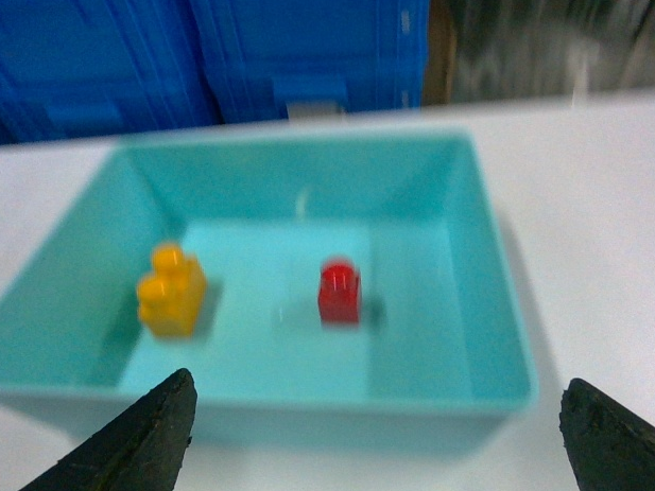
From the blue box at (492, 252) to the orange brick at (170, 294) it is 23.3 cm.
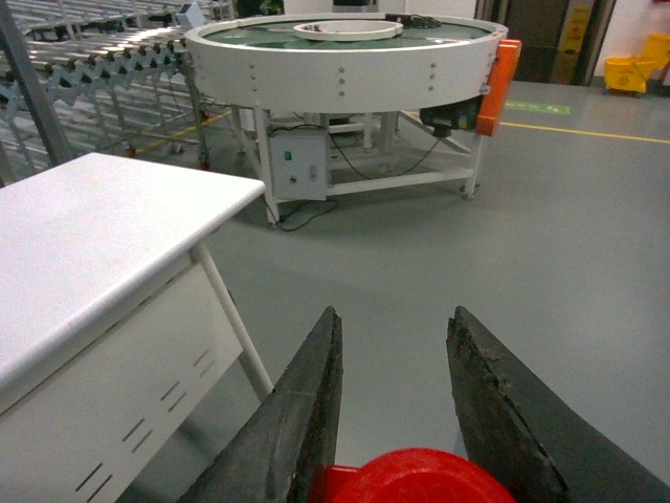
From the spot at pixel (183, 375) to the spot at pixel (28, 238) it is 36.7 cm.
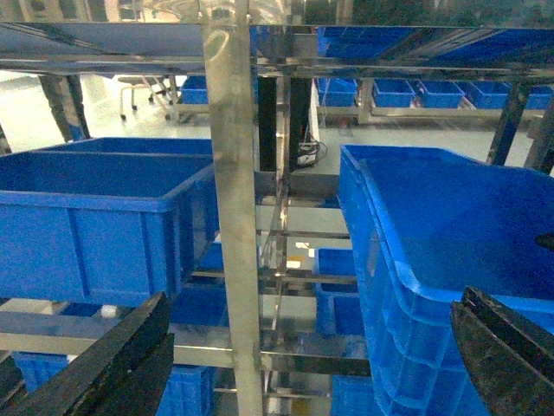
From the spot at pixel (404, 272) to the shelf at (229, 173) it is 18.1 cm.
